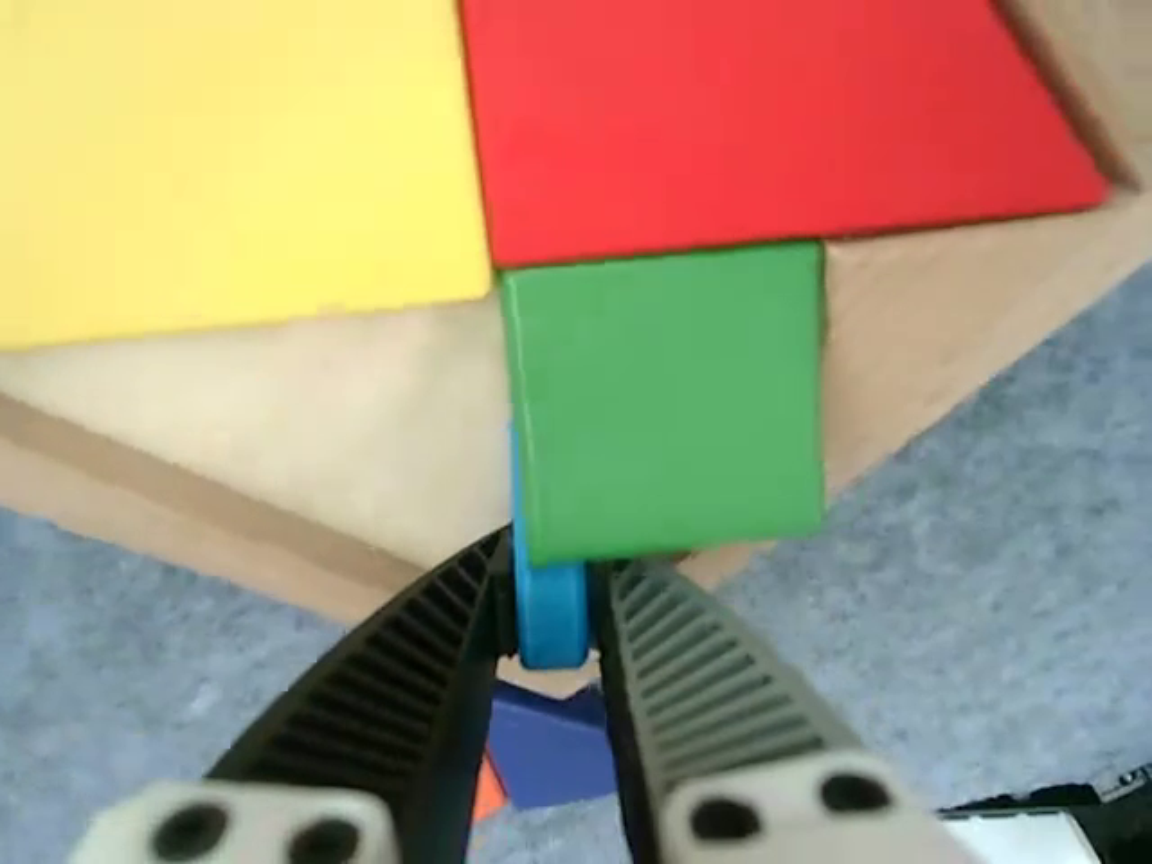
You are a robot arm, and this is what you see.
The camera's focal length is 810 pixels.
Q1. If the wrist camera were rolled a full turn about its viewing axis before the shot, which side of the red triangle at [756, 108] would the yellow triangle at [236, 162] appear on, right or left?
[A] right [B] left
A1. B

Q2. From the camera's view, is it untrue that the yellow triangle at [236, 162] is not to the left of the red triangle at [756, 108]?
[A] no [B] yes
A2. B

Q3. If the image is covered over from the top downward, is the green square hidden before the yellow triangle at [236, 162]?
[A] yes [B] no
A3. B

